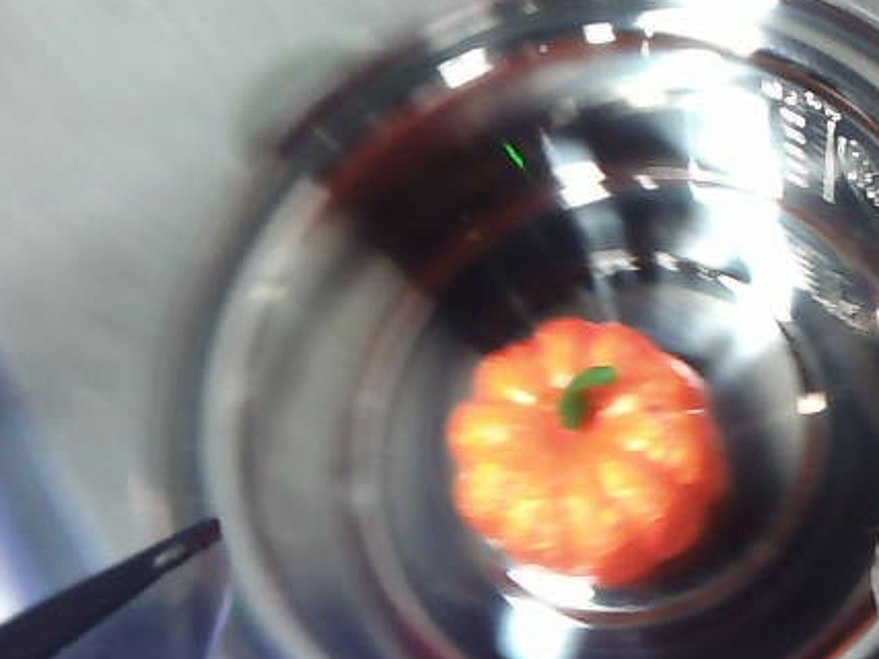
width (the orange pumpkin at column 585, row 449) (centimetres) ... 9
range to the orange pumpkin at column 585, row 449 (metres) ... 0.28
